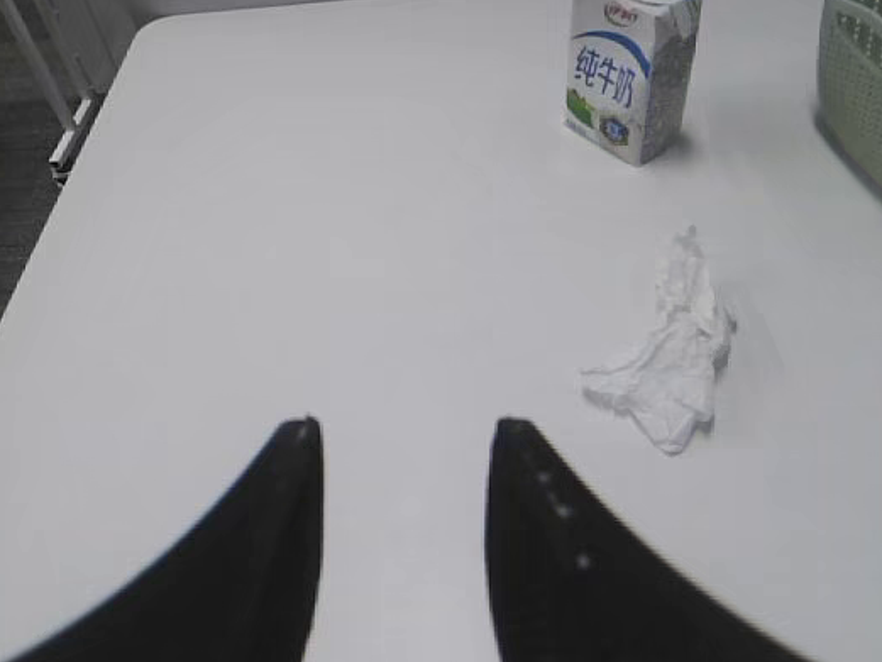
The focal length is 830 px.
Prompt: What's the distance from the claw tips to the basket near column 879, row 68?
Response: 396 mm.

